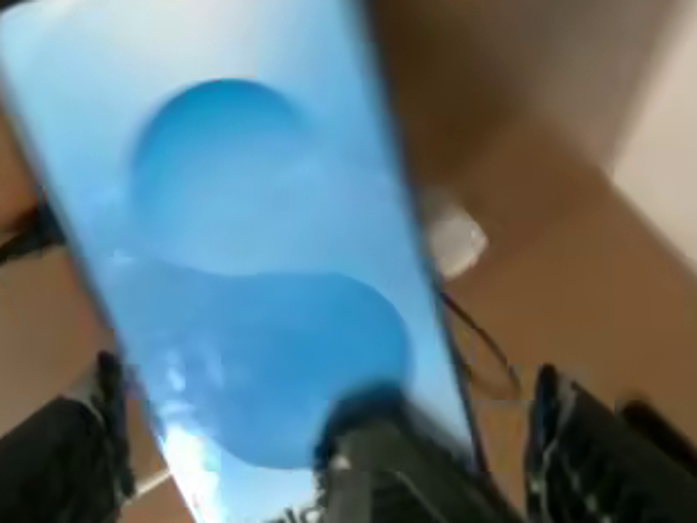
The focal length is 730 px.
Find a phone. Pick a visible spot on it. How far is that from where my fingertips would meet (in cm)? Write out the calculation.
Where the fingertips would meet: at (327, 416), depth ≈ 9.5 cm
Phone: at (186, 81), depth ≈ 15.3 cm
Forward = object depth - fingertip depth = 15.3 - 9.5 = 5.8 cm
Right of the fingertips ≈ -3.0 cm
Down from the fingertips ≈ -5.0 cm
Total distance = √(forward² + right² + down²) = √(5.8² + (-3.0)² + (-5.0)²) = 8.2 cm
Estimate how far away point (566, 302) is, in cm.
89.9
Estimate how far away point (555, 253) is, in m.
0.92
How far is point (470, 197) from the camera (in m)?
0.55
